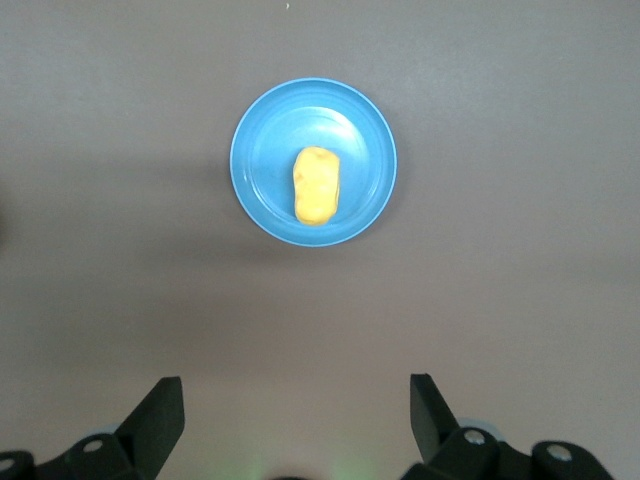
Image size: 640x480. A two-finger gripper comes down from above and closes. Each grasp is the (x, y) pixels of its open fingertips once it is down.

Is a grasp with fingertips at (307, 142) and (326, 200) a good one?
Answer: No

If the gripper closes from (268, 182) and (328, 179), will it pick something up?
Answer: No

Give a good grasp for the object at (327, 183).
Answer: [[287, 184], [347, 184]]

